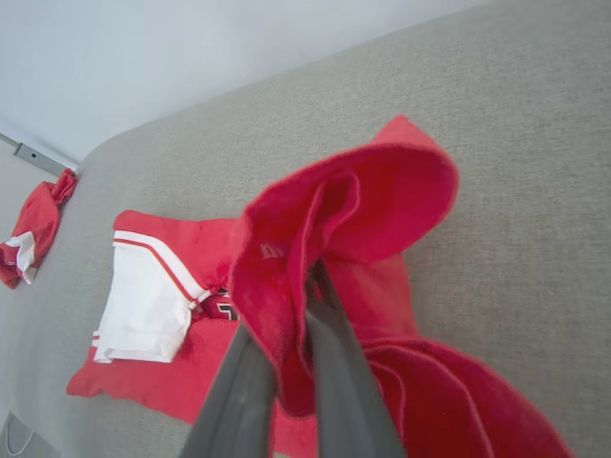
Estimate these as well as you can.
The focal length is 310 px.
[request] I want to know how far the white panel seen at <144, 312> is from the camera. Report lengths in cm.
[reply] approximately 26 centimeters
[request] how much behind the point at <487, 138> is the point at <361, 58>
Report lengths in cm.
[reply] approximately 12 centimeters
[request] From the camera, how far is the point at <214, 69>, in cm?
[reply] approximately 57 centimeters
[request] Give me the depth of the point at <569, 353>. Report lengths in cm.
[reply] approximately 13 centimeters
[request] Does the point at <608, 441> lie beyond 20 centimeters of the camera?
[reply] no
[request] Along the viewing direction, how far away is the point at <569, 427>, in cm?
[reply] approximately 12 centimeters
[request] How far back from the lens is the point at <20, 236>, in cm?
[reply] approximately 47 centimeters
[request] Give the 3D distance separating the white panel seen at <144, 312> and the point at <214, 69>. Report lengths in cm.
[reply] approximately 47 centimeters
